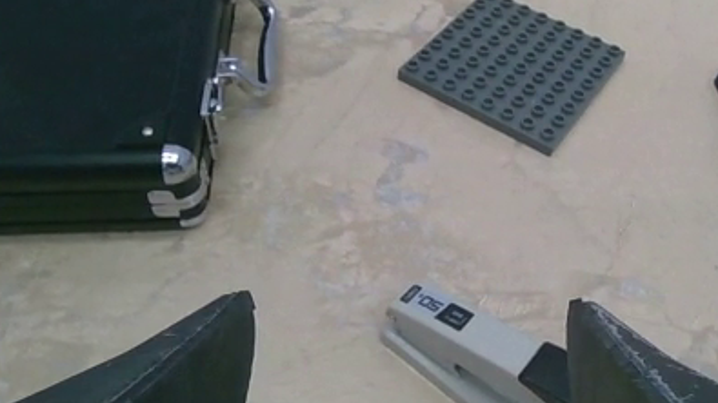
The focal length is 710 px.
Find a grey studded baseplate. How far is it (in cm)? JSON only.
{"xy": [504, 64], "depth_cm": 52.7}
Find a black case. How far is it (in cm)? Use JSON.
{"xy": [48, 66], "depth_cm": 41.2}
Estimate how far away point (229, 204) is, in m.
0.436
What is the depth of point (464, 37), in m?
0.543
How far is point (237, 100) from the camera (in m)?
0.492
